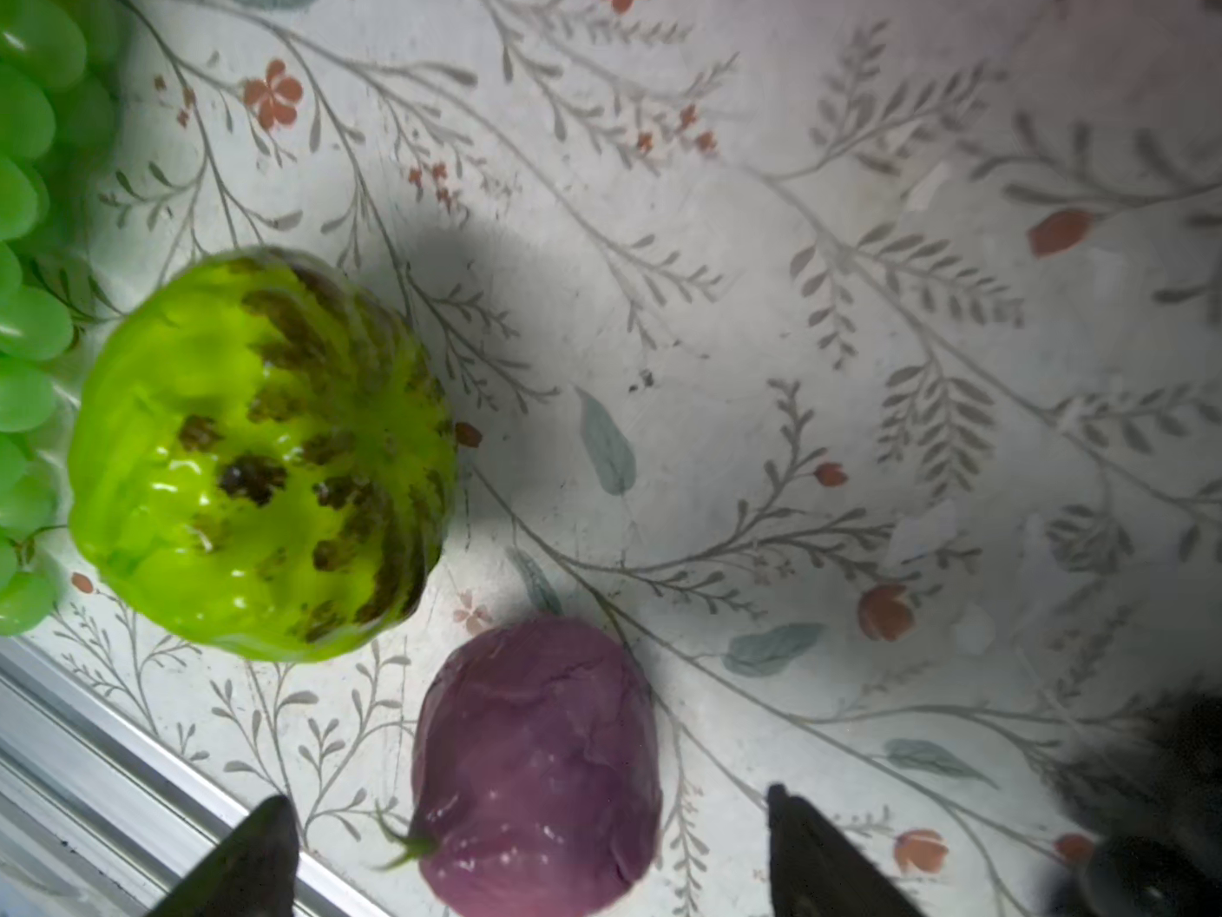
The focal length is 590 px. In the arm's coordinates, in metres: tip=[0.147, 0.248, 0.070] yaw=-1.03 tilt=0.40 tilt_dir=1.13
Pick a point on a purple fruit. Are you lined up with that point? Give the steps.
Purple fruit: at (535, 768)
Spot straight below the gripper: (545, 791)
Offset right in the image ≈ -0.003 m
Offset up in the image ≈ 0.003 m
Image right, in the arm's axes = (cos(yaw), sin(yaw)) = (cos(-1.03), sin(-1.03)) = (0.515, -0.857)
Image up, in the arm's axes = (-sin(yaw), cos(yaw)) = (0.857, 0.515)
Move = offset right × image right + offset up × image up = -0.003 × (0.515, -0.857) + 0.003 × (0.857, 0.515) = (0.001, 0.004) m
Goal = tip + move = (0.147, 0.248) + (0.001, 0.004) = (0.148, 0.252) m
Distance to move = √(0.001² + 0.004²) = 0.004 m
Lined up (within 0.02 m)? 0.004 < 0.02, so yes
